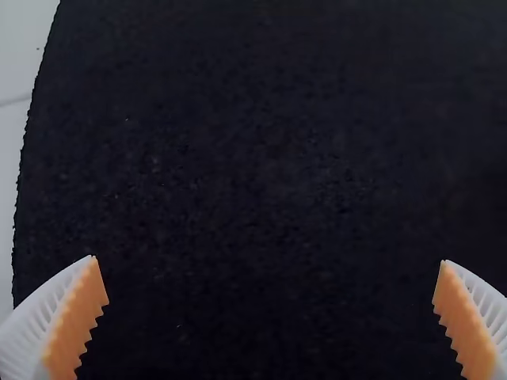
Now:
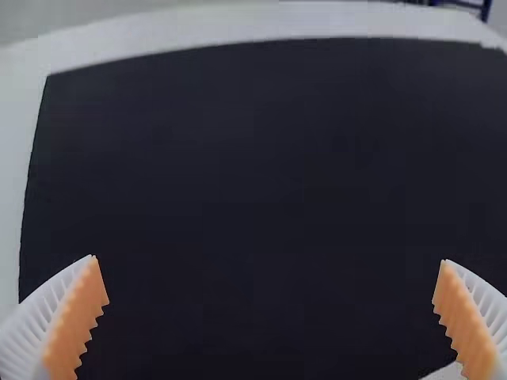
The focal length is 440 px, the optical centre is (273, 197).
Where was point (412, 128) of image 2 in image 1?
out of view
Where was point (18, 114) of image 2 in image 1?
out of view
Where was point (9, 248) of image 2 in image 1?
out of view
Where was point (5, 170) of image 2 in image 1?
out of view
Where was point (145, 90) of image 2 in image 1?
out of view
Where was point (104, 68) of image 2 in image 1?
out of view
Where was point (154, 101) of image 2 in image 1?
out of view
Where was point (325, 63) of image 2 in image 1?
out of view
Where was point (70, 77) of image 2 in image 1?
out of view
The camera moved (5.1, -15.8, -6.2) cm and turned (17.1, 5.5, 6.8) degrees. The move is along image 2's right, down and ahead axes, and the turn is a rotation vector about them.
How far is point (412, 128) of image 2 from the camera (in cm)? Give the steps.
In image 1: out of view, so can't triangulate
Depth by eye ≈ 57.7 cm
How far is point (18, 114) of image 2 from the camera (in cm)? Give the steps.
In image 1: out of view, so can't triangulate
Depth by eye ≈ 53.4 cm
